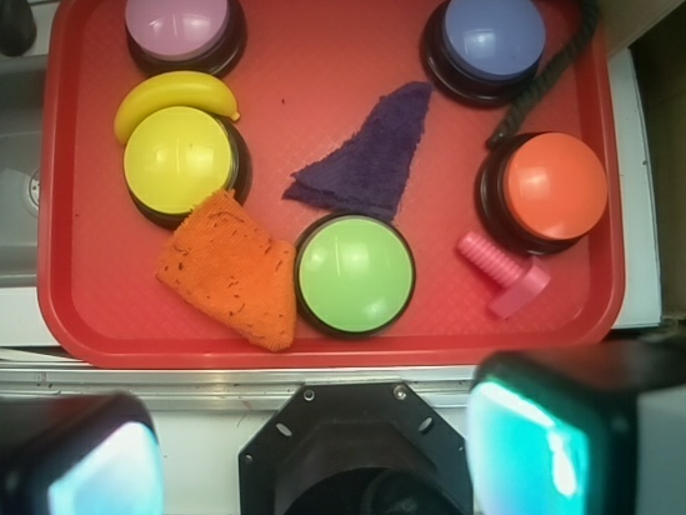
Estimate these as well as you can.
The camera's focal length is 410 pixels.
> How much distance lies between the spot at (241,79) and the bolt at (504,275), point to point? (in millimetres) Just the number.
229
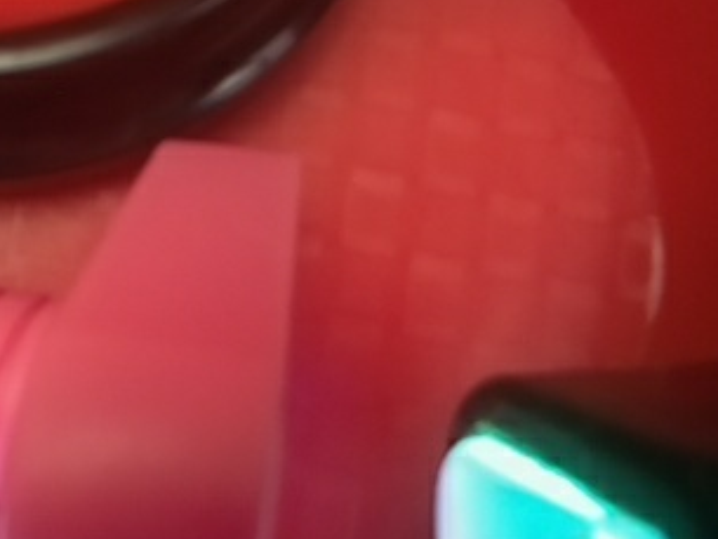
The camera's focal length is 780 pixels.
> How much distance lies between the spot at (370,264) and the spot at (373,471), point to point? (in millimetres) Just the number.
22
